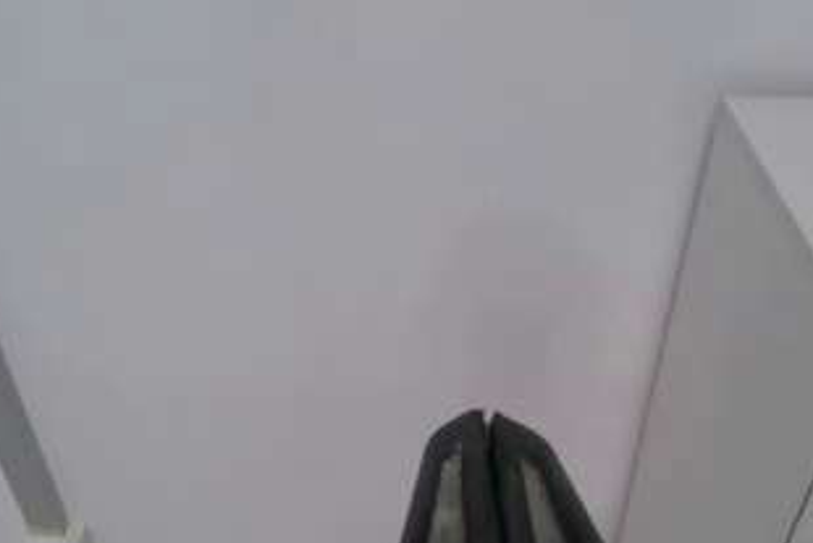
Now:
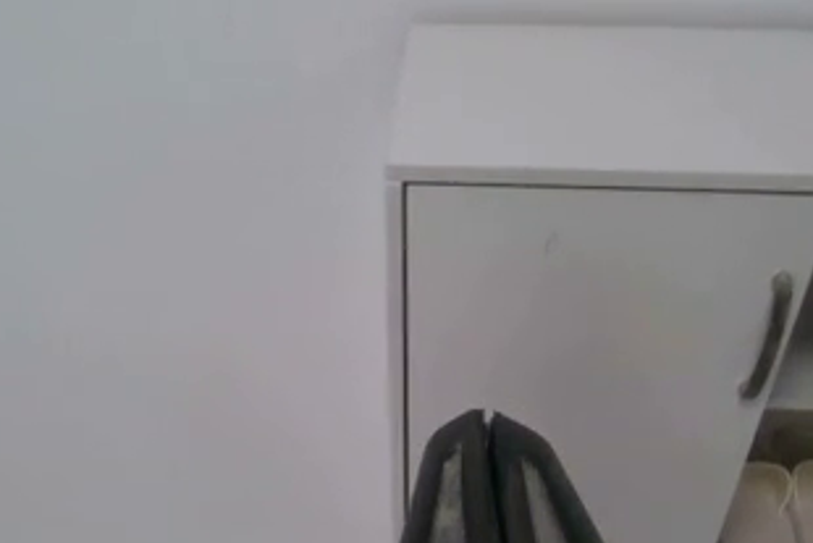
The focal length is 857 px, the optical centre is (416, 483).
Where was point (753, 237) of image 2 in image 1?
out of view
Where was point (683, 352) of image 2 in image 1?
out of view
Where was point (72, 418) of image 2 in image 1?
[232, 515]
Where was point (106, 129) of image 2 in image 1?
[324, 211]
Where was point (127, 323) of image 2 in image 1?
[312, 418]
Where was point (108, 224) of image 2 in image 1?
[310, 314]
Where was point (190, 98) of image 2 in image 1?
[431, 176]
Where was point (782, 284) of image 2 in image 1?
out of view
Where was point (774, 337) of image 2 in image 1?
out of view
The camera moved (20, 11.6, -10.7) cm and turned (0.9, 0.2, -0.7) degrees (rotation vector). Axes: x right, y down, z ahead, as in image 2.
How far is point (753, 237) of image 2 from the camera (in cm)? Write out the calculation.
Same point in image 1: out of view, so can't triangulate
Depth ≈ 47.9 cm
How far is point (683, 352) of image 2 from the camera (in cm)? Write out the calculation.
Same point in image 1: out of view, so can't triangulate
Depth ≈ 53.5 cm
